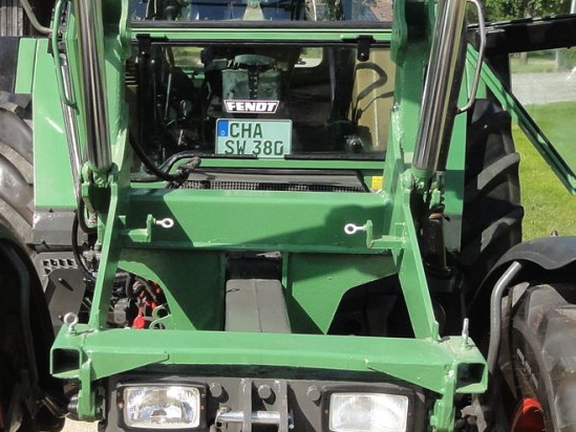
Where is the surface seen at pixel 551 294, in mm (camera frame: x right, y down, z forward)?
(725, 222, 3106)

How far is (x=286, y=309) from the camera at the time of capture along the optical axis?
3.50m

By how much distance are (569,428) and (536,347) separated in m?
0.33

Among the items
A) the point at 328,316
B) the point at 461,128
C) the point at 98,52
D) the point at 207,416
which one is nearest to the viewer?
the point at 207,416

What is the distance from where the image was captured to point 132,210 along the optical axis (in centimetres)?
354

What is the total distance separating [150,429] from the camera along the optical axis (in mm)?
2569

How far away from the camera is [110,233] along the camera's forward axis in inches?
130

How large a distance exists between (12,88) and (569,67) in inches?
122

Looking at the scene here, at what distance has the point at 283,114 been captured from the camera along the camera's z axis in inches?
165

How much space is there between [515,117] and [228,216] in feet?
7.21

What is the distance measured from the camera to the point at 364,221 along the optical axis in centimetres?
359

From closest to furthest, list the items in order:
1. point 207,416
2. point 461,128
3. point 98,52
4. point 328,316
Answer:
point 207,416, point 98,52, point 328,316, point 461,128

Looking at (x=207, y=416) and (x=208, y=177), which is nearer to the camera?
(x=207, y=416)

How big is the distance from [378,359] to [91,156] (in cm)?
119

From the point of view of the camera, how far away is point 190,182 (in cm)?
391

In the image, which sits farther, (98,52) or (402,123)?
(402,123)

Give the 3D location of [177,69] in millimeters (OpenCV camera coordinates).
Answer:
(-440, -577, 4260)

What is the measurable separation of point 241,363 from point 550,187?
431 inches

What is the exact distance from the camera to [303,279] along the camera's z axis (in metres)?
3.67

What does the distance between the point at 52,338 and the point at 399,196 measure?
53.1 inches

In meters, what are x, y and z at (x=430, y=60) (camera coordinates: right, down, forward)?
(0.39, -0.44, 3.13)

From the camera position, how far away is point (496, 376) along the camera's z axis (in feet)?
11.0

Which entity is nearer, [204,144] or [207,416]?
[207,416]
